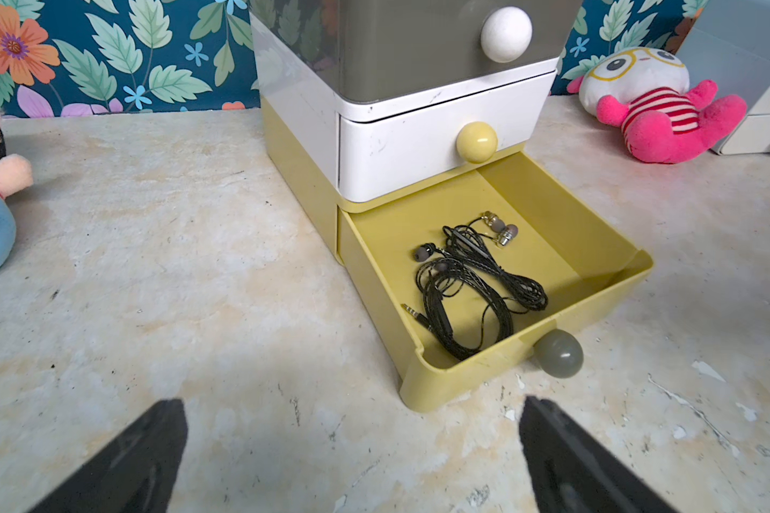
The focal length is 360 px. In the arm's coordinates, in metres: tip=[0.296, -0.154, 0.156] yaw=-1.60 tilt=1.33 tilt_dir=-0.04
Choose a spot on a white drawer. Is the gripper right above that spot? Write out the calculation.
White drawer: pixel (400, 149)
Where the gripper would land: below the image
Gap right in the image ≈ 0.029 m
Gap up in the image ≈ 0.176 m
Image right, in the arm's axes = (cos(yaw), sin(yaw)) = (cos(-1.60), sin(-1.60)) = (-0.029, -1.000)
Image up, in the arm's axes = (-sin(yaw), cos(yaw)) = (1.000, -0.029)
Move = gap right × image right + gap up × image up = 0.029 × (-0.029, -1.000) + 0.176 × (1.000, -0.029) = (0.175, -0.034) m
New position = tip + move = (0.296, -0.154) + (0.175, -0.034) = (0.471, -0.188) m
Length of the move = √(0.175² + (-0.034)²) = 0.178 m
Lined up (within 0.02 m)? 0.178 ≥ 0.02, so no
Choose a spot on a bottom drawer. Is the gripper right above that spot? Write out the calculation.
Bottom drawer: pixel (568, 250)
Where the gripper would land: below the image
Gap right in the image ≈ 0.193 m
Gap up in the image ≈ 0.184 m
Image right, in the arm's axes = (cos(yaw), sin(yaw)) = (cos(-1.60), sin(-1.60)) = (-0.029, -1.000)
Image up, in the arm's axes = (-sin(yaw), cos(yaw)) = (1.000, -0.029)
Move = gap right × image right + gap up × image up = 0.193 × (-0.029, -1.000) + 0.184 × (1.000, -0.029) = (0.178, -0.198) m
New position = tip + move = (0.296, -0.154) + (0.178, -0.198) = (0.474, -0.352) m
Length of the move = √(0.178² + (-0.198)²) = 0.266 m
Lined up (within 0.02 m)? 0.266 ≥ 0.02, so no
